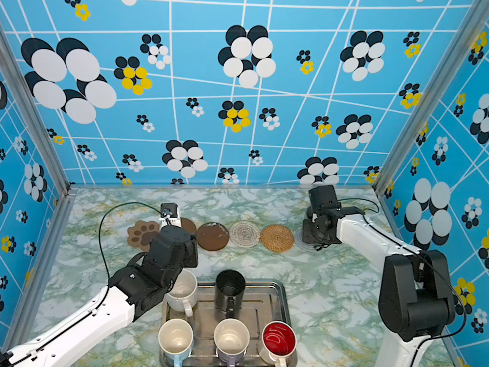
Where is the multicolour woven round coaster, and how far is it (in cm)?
(243, 234), 108.5 cm
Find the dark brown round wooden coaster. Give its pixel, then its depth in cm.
(188, 226), 111.2 cm
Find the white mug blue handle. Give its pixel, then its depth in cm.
(176, 337), 86.1 cm
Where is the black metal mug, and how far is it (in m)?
(230, 284), 0.918 m
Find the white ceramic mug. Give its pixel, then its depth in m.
(185, 290), 0.950 m
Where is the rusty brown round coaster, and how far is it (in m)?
(212, 235), 1.089 m
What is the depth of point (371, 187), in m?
1.25
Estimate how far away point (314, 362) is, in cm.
84.0
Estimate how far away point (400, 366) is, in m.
0.58
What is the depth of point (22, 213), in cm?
100.7
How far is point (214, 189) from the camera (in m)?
1.23
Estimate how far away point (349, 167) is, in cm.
120.9
